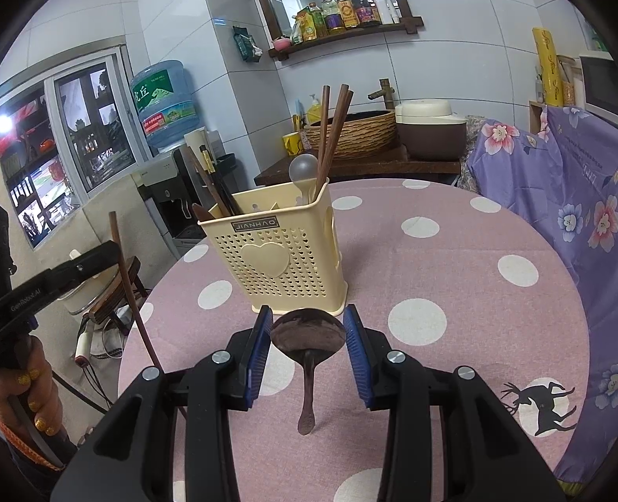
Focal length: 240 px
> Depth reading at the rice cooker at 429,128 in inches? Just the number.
22.2
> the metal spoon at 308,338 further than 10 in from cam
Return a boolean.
false
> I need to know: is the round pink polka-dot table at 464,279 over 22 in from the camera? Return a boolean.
false
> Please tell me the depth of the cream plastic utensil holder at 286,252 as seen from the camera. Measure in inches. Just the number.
9.6
